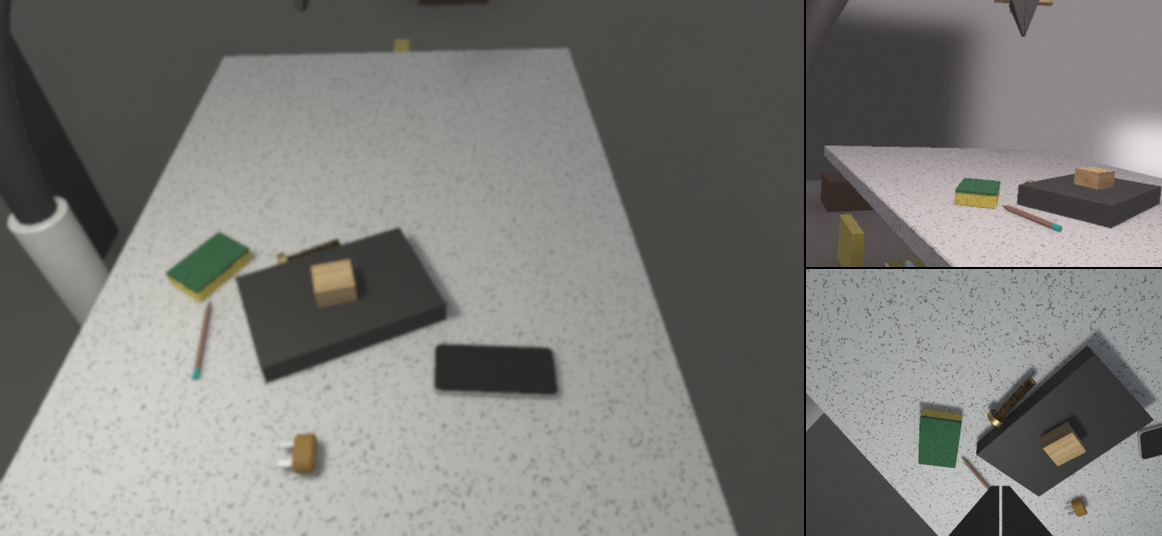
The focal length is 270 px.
**Find the distance between the charger at [1077, 508] and the camera. Answer in centimeters. Return JSON.**
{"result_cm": 54.2}

**Say whether the box at [1057, 404] sits closer to the lens than the pencil at [976, 473] does. Return JSON.**
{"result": true}

**Depth of the block at [1062, 444] from the viewer, in centimeters? Return JSON.**
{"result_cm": 40.7}

**Tell me the distance from the camera to the sponge at [938, 438]. Answer in centimeters. Return JSON.**
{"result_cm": 44.8}

**Need depth of the point at [866, 449] from the camera. Answer in centimeters. Return JSON.**
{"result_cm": 49.5}

